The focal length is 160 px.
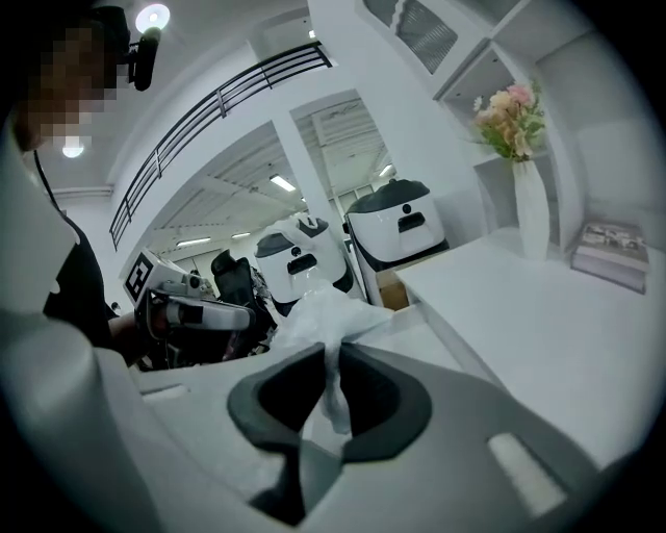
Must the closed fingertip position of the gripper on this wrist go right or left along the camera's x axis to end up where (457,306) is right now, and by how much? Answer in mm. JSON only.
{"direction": "right", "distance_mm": 237}

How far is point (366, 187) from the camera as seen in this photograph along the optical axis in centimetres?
485.4

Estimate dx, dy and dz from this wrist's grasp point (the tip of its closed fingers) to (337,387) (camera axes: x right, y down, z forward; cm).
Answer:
(1.0, 3.9, -0.6)

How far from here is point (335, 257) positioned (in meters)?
0.945

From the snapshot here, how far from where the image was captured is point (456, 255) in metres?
0.413

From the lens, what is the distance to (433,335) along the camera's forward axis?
1.378ft

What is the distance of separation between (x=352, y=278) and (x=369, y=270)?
12.6 centimetres

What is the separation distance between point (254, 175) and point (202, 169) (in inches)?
48.64

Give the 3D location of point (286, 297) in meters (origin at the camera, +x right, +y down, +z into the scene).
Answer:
(-0.274, 0.185, 0.889)

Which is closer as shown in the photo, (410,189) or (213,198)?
(410,189)

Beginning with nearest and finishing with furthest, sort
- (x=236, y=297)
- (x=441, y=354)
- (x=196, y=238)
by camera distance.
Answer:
(x=441, y=354) < (x=236, y=297) < (x=196, y=238)

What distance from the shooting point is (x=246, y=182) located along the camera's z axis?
2660 millimetres

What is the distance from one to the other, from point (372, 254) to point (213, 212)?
3.918 metres

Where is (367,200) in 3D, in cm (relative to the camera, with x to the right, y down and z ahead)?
(19.7, -37.2, 84.3)

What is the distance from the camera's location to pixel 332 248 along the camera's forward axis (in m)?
0.937

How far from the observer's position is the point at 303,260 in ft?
2.892

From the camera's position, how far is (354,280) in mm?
1020

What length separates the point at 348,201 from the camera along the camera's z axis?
4.919 metres

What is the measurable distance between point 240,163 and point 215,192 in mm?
821

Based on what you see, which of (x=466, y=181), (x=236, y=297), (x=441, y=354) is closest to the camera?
(x=441, y=354)

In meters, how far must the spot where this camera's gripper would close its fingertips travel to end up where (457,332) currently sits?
0.222

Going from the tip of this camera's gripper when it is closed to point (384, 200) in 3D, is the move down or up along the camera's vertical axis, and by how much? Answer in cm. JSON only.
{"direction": "up", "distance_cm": 40.8}

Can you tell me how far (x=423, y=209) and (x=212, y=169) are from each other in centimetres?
245.4

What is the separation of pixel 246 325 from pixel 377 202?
842 millimetres

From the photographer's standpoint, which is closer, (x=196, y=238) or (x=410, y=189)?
(x=410, y=189)

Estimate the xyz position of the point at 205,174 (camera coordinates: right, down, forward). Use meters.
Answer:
(-1.726, -1.236, 1.588)

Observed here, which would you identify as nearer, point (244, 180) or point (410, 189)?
point (410, 189)
